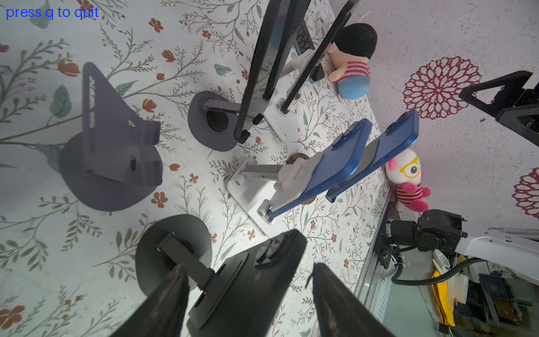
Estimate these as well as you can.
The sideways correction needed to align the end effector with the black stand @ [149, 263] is 10.7 cm to the left.
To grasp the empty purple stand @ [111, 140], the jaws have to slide left.
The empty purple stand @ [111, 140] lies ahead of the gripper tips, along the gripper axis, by 5.0 cm.
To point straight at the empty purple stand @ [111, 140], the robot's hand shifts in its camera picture up.
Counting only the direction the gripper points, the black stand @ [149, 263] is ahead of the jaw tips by 7.4 cm.
